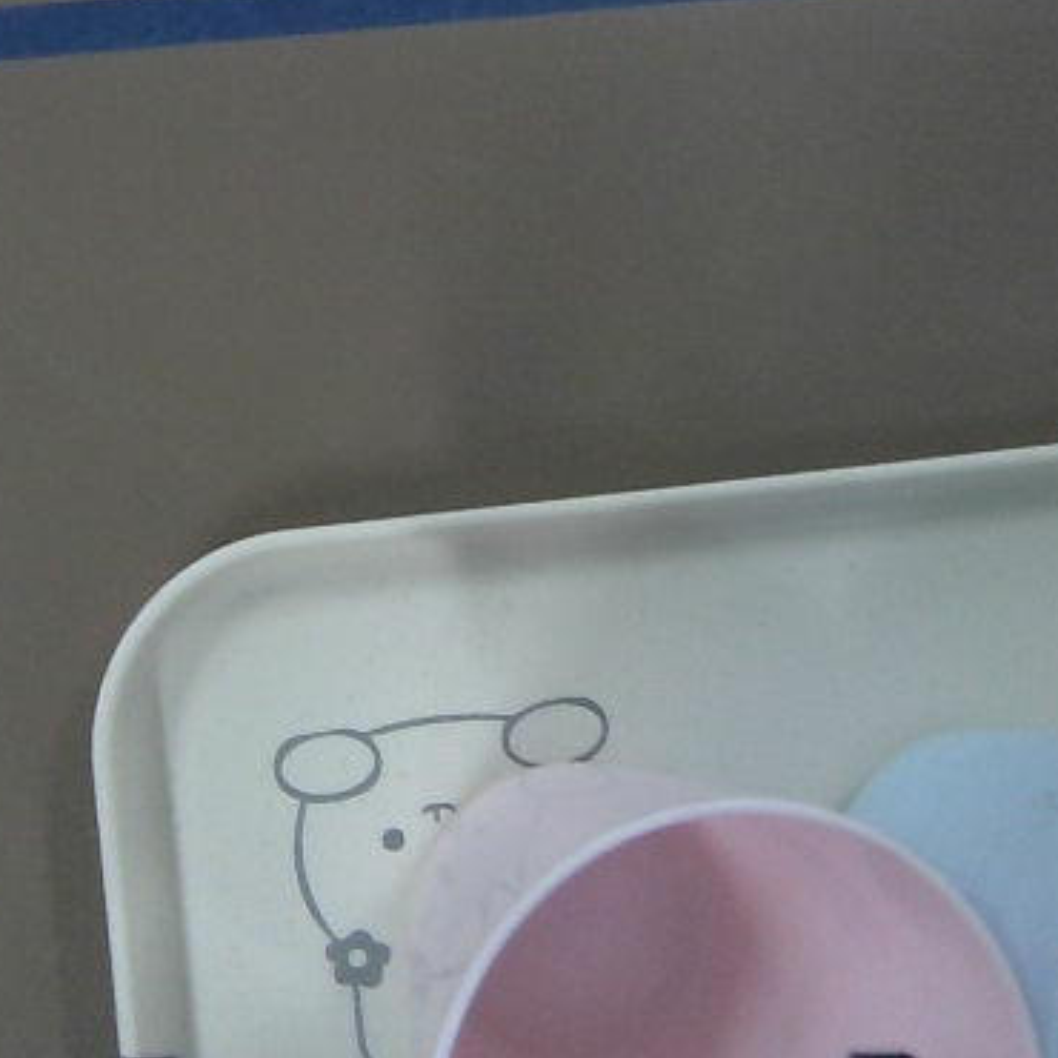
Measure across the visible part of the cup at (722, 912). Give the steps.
Real size ≈ 9.2 cm
Edges: (413, 912), (970, 912)
Apparent size = 970 - 413 = 557 px
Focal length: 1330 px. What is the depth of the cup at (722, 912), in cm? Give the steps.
Distance = focal length × real size / apparent size = 1330 × 9.2 / 557 = 22.0 cm
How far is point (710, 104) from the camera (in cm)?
25.8
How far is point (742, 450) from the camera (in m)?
0.252
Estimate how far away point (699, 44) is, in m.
0.259
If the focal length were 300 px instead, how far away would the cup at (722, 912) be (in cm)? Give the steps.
Distance = focal length × real size / apparent size = 300 × 9.2 / 557 = 5.0 cm
